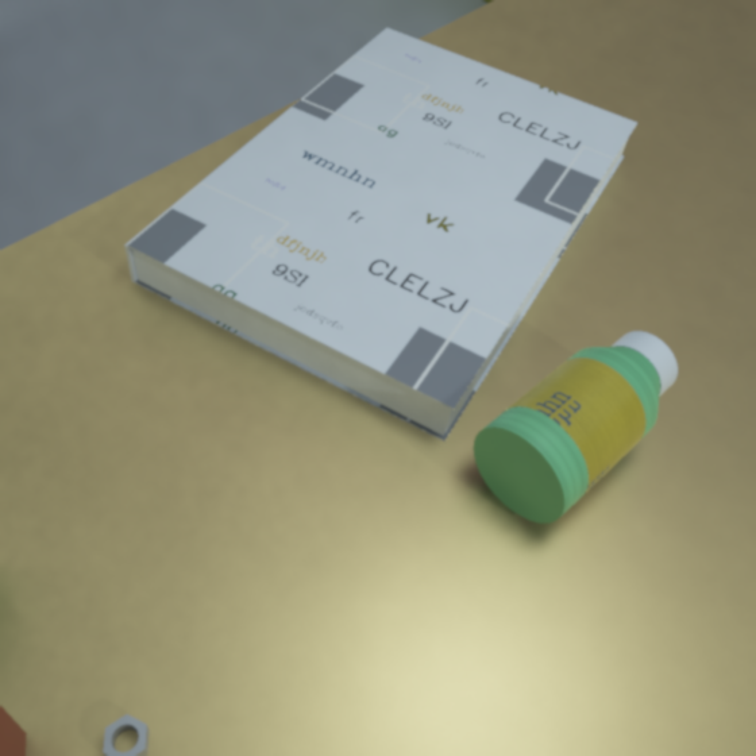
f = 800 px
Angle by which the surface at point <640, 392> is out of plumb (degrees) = 56°
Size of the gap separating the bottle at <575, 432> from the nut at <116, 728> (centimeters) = 15.6 centimeters
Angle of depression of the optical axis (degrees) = 51°
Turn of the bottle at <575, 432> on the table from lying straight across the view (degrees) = 44°
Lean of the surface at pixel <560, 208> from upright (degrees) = 90°
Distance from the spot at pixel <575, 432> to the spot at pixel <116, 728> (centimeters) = 18.9 centimeters
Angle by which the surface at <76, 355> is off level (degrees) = 0°
